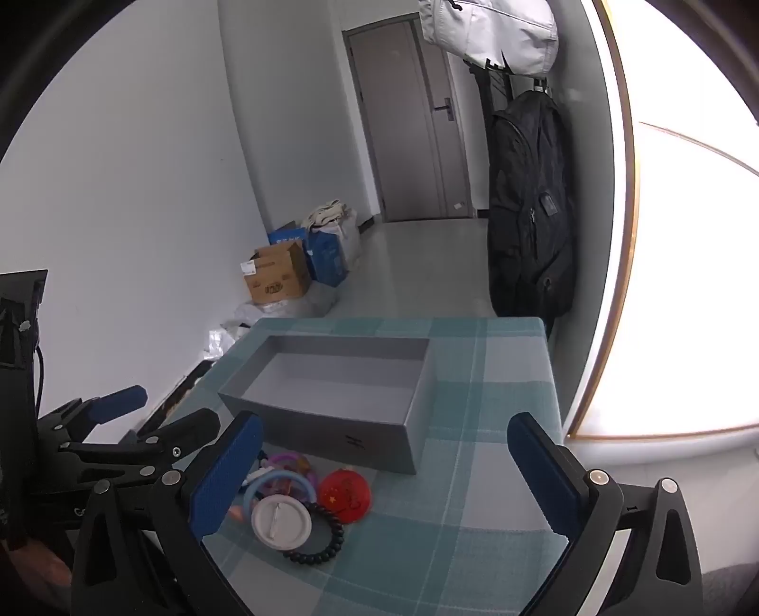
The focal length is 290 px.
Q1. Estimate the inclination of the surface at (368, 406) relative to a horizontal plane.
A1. roughly 3 degrees

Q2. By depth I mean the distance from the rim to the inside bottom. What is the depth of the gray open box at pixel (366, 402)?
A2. roughly 6.1 cm

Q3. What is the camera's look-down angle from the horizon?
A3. roughly 28 degrees

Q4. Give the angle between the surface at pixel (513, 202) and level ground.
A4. roughly 86 degrees

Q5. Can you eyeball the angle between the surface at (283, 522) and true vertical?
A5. roughly 61 degrees

